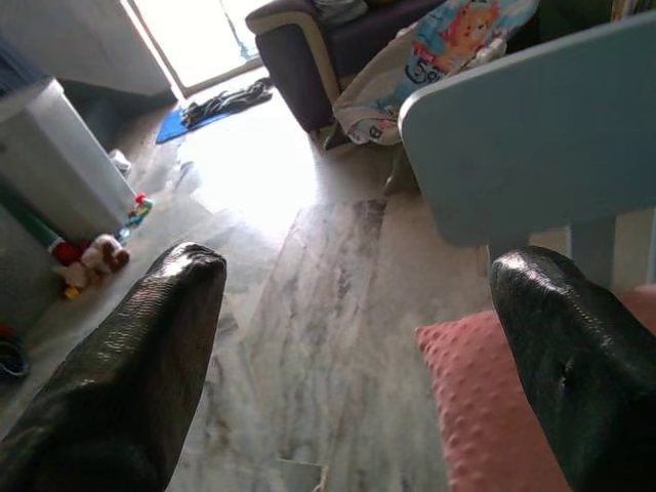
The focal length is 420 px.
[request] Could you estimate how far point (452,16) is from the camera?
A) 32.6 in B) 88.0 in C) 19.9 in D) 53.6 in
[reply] D)
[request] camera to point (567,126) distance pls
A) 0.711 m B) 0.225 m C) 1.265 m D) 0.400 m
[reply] D)
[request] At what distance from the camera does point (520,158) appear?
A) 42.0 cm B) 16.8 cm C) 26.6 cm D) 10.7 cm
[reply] A)
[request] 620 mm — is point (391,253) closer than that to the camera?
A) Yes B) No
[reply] B)
